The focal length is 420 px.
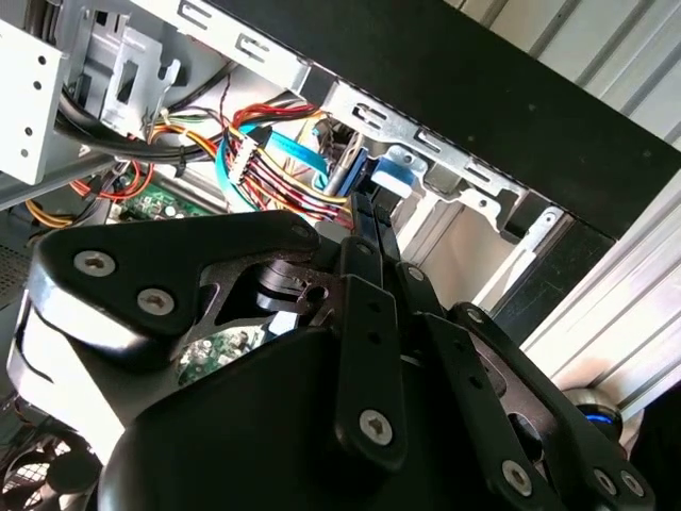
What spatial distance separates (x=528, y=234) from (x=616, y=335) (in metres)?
0.287

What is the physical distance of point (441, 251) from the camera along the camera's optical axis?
332mm

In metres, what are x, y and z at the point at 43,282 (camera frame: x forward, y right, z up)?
(0.066, -0.047, -0.005)

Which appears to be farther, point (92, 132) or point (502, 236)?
point (92, 132)

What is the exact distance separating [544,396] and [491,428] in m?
0.033

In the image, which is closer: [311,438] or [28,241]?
[311,438]

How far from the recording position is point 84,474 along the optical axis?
1.157ft

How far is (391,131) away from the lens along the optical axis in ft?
0.509

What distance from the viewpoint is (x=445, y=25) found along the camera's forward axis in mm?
135

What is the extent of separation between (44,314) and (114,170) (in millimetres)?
290

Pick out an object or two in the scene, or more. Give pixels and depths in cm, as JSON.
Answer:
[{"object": "case wall", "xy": [479, 96], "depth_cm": 14.3}]

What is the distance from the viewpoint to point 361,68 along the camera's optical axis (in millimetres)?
143

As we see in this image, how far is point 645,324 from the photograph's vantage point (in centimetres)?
36.9

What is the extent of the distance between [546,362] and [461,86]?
0.342 m

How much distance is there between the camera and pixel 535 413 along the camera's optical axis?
0.323 ft

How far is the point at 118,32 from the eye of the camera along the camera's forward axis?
29.9cm

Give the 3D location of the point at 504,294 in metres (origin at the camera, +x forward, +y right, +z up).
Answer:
(0.177, 0.070, -0.017)

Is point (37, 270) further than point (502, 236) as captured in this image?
No
